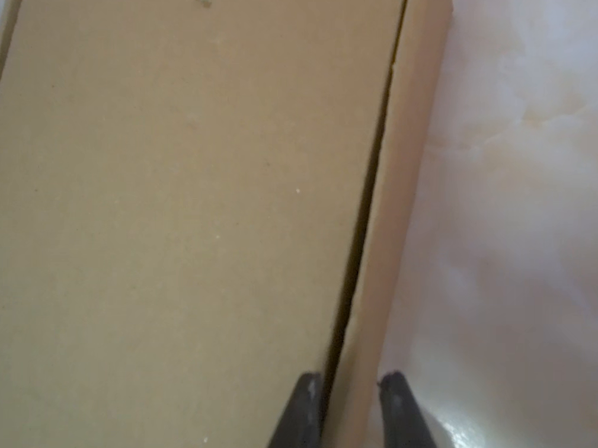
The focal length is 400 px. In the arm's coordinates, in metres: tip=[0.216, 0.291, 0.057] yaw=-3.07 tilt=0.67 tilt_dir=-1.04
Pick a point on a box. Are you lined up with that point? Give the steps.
Box: pixel (185, 186)
Where the gripper would land, going straight down: (348, 394)
Gap right in the image ≈ -0.048 m
Gap up in the image ≈ 0.049 m
Image right, in the arm's axes = (cos(yaw), sin(yaw)) = (cos(-3.07), sin(-3.07)) = (-0.997, -0.072)
Image up, in the arm's axes = (-sin(yaw), cos(yaw)) = (0.072, -0.997)
Move = gap right × image right + gap up × image up = -0.048 × (-0.997, -0.072) + 0.049 × (0.072, -0.997) = (0.051, -0.045) m
Target = tip + move = (0.216, 0.291) + (0.051, -0.045) = (0.267, 0.246) m
Length of the move = √(0.051² + (-0.045)²) = 0.068 m
Lined up (within 0.02 m)? 0.068 ≥ 0.02, so no
